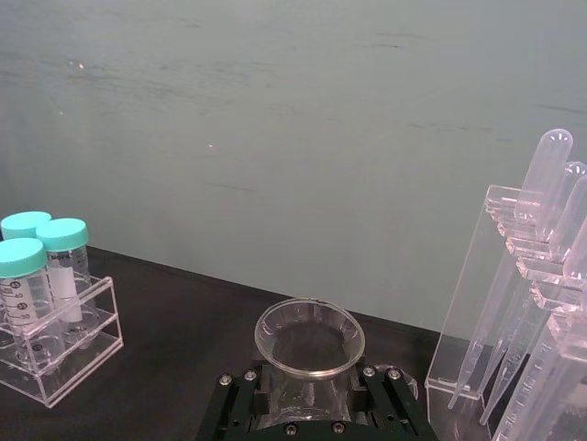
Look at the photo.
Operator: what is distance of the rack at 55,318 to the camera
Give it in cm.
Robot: I'd say 26.1 cm.
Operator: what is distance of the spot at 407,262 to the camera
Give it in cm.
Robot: I'd say 75.8 cm.
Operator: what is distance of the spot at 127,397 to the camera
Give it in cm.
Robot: I'd say 28.6 cm.
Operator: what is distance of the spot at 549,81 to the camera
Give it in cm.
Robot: I'd say 54.9 cm.
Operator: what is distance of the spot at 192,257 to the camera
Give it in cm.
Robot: I'd say 92.5 cm.
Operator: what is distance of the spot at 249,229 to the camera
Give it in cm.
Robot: I'd say 83.7 cm.
